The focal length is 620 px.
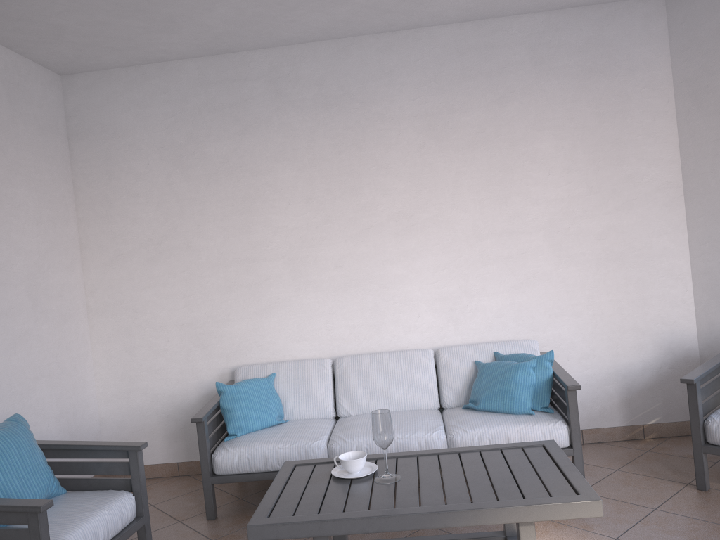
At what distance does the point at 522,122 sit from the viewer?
164 inches

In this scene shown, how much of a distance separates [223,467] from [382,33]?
117 inches

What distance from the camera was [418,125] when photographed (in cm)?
422

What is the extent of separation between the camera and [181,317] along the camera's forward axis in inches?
172

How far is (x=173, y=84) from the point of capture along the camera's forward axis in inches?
171

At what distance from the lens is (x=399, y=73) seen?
4.22m

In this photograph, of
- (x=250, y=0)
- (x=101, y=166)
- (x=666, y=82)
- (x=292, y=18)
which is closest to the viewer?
(x=250, y=0)

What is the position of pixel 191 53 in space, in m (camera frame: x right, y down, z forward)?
(-1.14, -1.47, 4.24)

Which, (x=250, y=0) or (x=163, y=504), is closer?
(x=250, y=0)

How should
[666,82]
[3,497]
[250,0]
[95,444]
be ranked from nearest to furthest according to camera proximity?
1. [3,497]
2. [95,444]
3. [250,0]
4. [666,82]

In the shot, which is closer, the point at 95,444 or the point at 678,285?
the point at 95,444

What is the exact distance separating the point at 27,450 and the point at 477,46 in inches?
139

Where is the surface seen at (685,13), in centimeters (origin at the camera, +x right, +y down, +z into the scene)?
(208, -164, 400)

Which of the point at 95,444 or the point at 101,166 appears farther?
the point at 101,166

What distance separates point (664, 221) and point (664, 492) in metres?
1.75

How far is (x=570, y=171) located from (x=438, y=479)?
2.47m

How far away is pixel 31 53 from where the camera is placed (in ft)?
12.9

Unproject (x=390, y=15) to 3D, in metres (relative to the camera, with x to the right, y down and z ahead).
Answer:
(0.19, -1.60, 3.93)

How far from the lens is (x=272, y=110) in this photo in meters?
4.29

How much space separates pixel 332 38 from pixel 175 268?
75.7 inches

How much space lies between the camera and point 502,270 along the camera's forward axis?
420cm

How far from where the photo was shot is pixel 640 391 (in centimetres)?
415

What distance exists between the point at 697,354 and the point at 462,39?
8.57 feet
